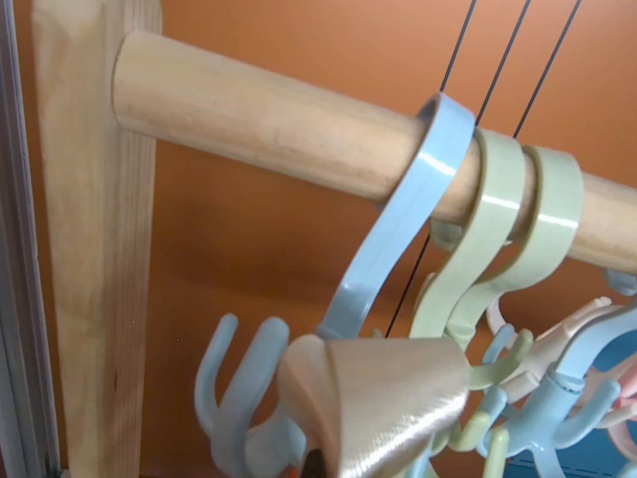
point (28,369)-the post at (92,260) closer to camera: The post at (92,260)
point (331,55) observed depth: 31 centimetres
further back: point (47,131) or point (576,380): Point (576,380)
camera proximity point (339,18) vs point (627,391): Point (627,391)
